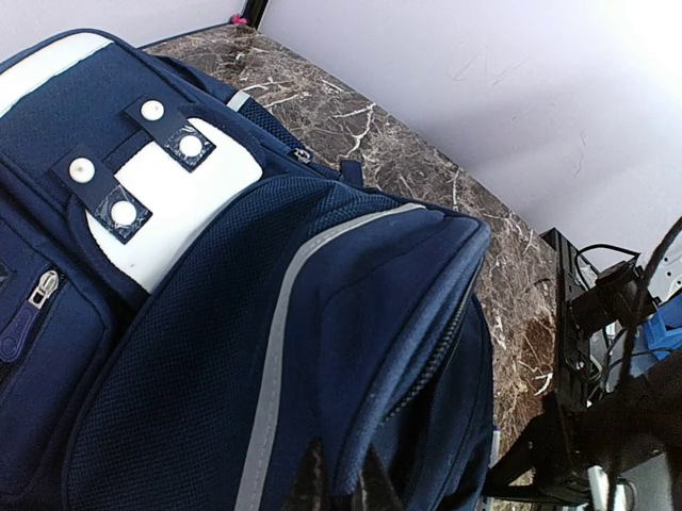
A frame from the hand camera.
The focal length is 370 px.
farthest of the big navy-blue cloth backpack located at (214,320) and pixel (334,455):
The big navy-blue cloth backpack located at (214,320).
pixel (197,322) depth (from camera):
16.9cm.
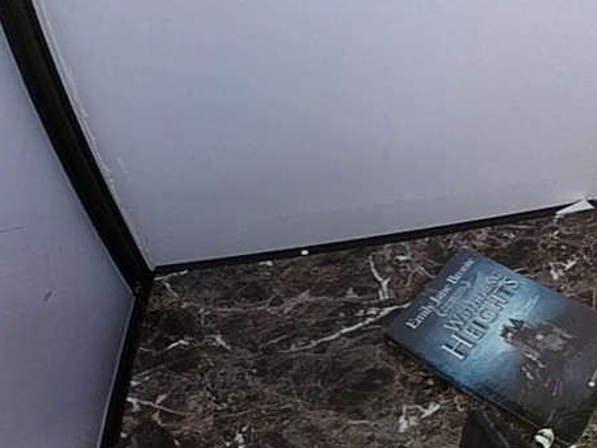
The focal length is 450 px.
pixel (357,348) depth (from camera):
44.6cm.
